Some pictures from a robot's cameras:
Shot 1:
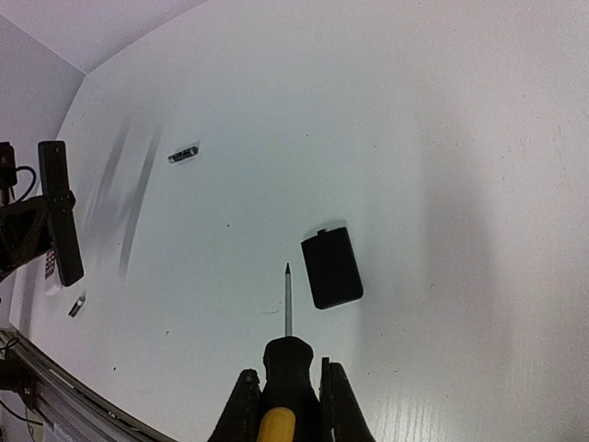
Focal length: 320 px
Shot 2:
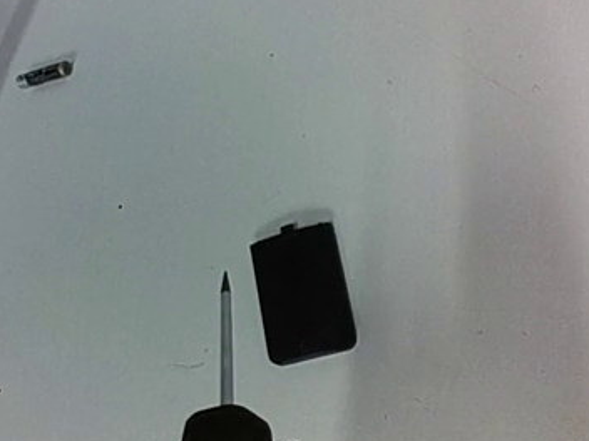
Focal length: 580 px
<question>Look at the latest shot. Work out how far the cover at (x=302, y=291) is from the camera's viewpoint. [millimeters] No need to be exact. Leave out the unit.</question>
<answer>247</answer>
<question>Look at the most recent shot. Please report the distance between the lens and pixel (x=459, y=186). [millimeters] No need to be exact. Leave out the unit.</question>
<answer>245</answer>
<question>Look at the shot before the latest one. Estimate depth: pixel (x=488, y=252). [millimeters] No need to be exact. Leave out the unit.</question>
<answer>192</answer>
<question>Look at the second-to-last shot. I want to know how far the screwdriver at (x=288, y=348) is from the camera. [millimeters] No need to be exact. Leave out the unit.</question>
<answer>101</answer>
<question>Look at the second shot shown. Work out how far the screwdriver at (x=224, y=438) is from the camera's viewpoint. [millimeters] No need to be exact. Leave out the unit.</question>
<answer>98</answer>
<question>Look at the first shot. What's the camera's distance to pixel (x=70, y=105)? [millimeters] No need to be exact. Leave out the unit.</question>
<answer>734</answer>
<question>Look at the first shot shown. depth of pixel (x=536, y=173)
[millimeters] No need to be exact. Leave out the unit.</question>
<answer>188</answer>
